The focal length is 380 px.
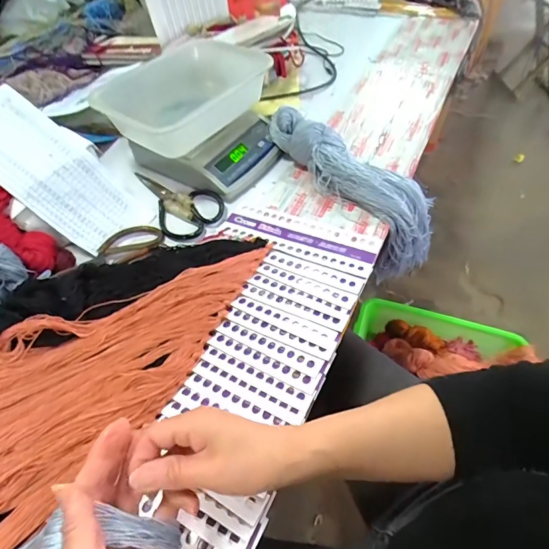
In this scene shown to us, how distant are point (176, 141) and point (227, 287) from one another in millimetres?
266

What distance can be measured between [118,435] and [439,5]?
146.5cm

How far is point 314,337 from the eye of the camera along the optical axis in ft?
1.534

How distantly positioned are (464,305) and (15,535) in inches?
50.72

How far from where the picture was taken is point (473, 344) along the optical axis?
42.12 inches

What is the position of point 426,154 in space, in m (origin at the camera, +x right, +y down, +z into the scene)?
(0.702, -0.551, 1.750)

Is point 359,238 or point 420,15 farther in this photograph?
point 420,15

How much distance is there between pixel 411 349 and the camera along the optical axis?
102.9 centimetres

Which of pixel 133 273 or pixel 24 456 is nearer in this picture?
pixel 24 456

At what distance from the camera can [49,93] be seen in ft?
2.940

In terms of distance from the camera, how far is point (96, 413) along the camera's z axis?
398 mm

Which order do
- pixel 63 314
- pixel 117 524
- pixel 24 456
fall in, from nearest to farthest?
pixel 117 524, pixel 24 456, pixel 63 314

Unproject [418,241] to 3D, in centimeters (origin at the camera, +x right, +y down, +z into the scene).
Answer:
(24.2, -5.6, 63.7)

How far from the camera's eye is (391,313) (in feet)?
3.569

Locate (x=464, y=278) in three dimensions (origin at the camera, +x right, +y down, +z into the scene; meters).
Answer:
(0.640, 0.012, 1.276)

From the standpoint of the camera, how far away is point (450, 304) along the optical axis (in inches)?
50.64

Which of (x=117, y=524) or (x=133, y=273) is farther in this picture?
(x=133, y=273)

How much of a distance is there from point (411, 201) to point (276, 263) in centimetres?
25.1

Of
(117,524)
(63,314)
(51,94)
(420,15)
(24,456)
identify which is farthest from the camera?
(420,15)

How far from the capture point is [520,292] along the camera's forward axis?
141.6 centimetres

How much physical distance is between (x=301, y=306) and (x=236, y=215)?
216mm

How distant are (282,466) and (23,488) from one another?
278 millimetres

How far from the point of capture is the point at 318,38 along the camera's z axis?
40.17 inches
